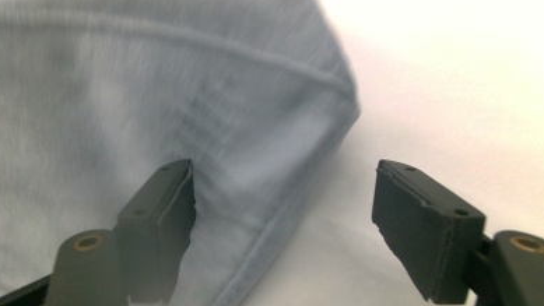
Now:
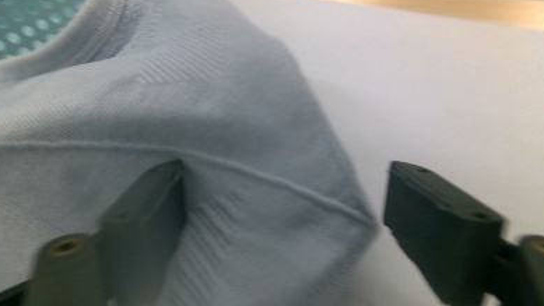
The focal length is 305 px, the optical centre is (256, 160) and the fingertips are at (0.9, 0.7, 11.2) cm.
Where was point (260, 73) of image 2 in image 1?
out of view
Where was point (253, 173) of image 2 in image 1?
[251, 55]
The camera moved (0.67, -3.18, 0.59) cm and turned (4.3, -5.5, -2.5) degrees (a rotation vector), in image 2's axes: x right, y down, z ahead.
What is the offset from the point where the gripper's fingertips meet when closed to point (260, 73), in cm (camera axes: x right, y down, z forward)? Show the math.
Same point in image 1: out of view, so can't triangulate
Depth by eye ≈ 11.0 cm
Right of the camera = (x − centre x) × depth ÷ focal length = (260 − 256) × 11.0 ÷ 305 = 0.1 cm
Down from the camera = (y − centre y) × depth ÷ focal length = (73 − 160) × 11.0 ÷ 305 = -3.1 cm
Offset = (right, down, depth) − fingertips = (0.1, -3.1, 11.0) − (0.9, 0.7, 11.2) = (-0.8, -3.8, -0.2) cm
Is that point where the fingertips would close? no
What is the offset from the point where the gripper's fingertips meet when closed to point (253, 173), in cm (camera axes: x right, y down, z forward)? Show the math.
Same point in image 1: (251, 55)
Lens distortion: small
Corrected for the turn = (251, 55) rotated by (-4.3, 5.5, 2.5) degrees = (284, 80)
Parallax in y = 80 − 173 = -93 px
Pixels from centre = 80 − 160 = -80 px
Depth = (focal length × move down − pixels from centre × move ahead) ÷ parallax = (305 × (-3.18) − (-80) × 0.59) ÷ (-93) = (-969.9 − (-47.2)) ÷ (-93) = -922.7 ÷ (-93) = 9.9 cm
Right of the camera = (x − centre x) × depth ÷ focal length = (253 − 256) × 9.9 ÷ 305 = -0.1 cm
Down from the camera = (y − centre y) × depth ÷ focal length = (173 − 160) × 9.9 ÷ 305 = 0.4 cm
Offset = (right, down, depth) − fingertips = (-0.1, 0.4, 9.9) − (0.9, 0.7, 11.2) = (-1.0, -0.3, -1.3) cm
Is that point where the fingertips would close? yes
